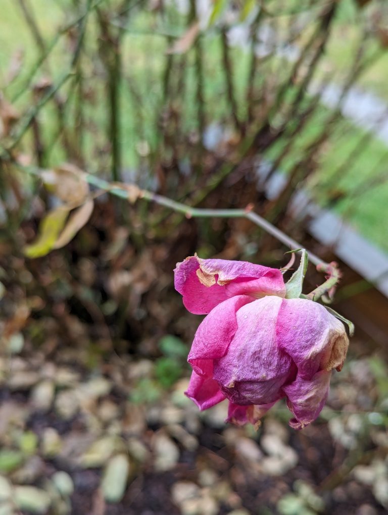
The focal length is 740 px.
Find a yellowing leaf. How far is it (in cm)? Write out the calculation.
Position in the image: (48, 233)
Opposite edges: (31, 257), (65, 206)
Size in pixels = sqrt((65 - 31)^2 + (257 - 206)^2) = 61 px
Physical size: about 3.4 cm
Distance from the camera = focal length * physical size / size in pixels = 740 * 3.4 / 61 = 41.2 cm
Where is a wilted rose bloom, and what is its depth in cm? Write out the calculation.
Position in the image: (256, 342)
Opposite edges: (181, 263), (321, 408)
Size in pixels = sqrt((321 - 181)^2 + (408 - 263)^2) = 202 px
Physical size: about 7.0 cm
Distance from the camera = focal length * physical size / size in pixels = 740 * 7.0 / 202 = 25.6 cm
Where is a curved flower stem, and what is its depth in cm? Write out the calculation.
Position in the image: (212, 213)
Opposite edges: (17, 164), (339, 270)
Size in pixels = sqrt((339 - 17)^2 + (270 - 164)^2) = 339 px
Physical size: about 16.5 cm
Distance from the camera = focal length * physical size / size in pixels = 740 * 16.5 / 339 = 36.0 cm
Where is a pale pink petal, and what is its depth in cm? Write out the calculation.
Position in the image: (224, 281)
Opposite edges: (175, 284), (282, 279)
Size in pixels = sqrt((282 - 175)^2 + (284 - 279)^2) = 107 px
Physical size: about 3.9 cm
Distance from the camera = focal length * physical size / size in pixels = 740 * 3.9 / 107 = 27.0 cm
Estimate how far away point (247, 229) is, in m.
0.593
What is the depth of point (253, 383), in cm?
25.3
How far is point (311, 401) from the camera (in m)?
0.254
